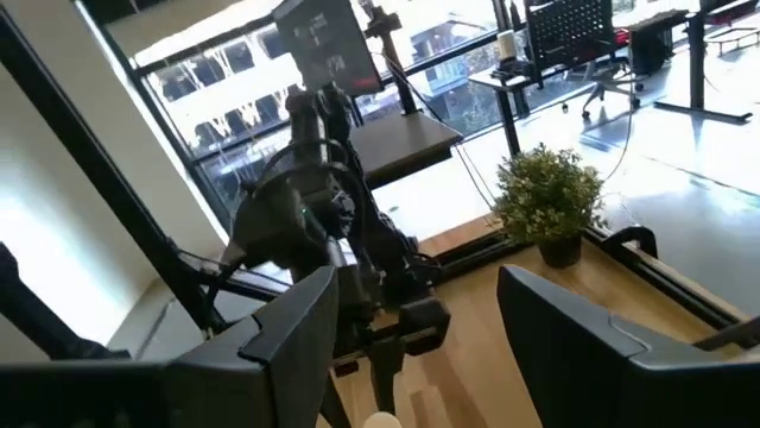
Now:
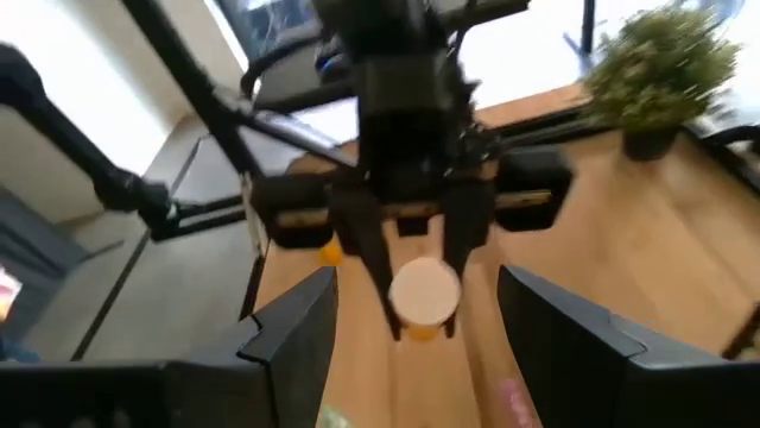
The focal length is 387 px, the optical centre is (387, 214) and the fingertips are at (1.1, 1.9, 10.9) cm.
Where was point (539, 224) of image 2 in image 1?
[433, 346]
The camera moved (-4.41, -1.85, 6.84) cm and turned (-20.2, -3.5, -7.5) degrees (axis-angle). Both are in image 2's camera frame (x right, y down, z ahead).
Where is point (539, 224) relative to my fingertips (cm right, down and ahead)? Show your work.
In image 1: (433, 346)
Lens distortion: small
With the camera's turn undone = (433, 346) rotated by (20.2, 3.5, 7.5) degrees = (446, 212)
Disparity in x = 446 - 539 = -93 px
Pixels from centre = 446 - 387 = 59 px
Depth = (focal length * move right - pixels from centre * move ahead) / disparity = (387 * (-4.41) - 59 * 6.84) / (-93) = (-1706.67 - 403.56) / (-93) = -2110.23 / (-93) = 22.7 cm
Right of the camera = (x - centre x) * depth / focal length = (539 - 387) * 22.7 / 387 = 8.9 cm
Down from the camera = (y - centre y) * depth / focal length = (224 - 214) * 22.7 / 387 = 0.6 cm
From the fingertips = (right, down, depth) - fingertips = (8.9, 0.6, 22.7) - (1.1, 1.9, 10.9) = (7.8, -1.3, 11.8) cm
If I closed now, would that point be between the fingertips? no
